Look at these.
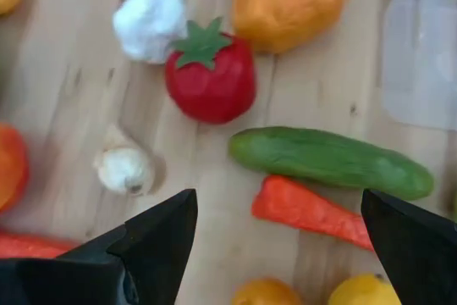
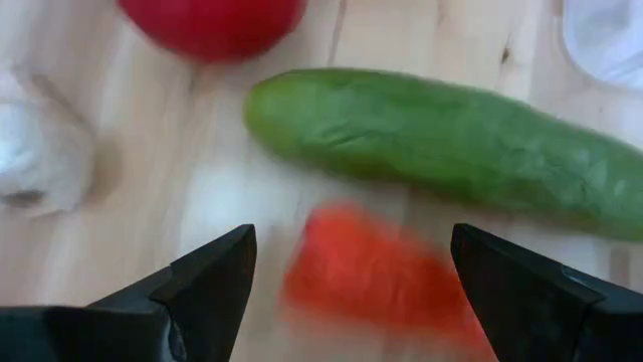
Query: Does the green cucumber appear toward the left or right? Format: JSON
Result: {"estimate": "right"}
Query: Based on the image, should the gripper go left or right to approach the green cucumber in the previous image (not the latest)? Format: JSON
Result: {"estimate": "right"}
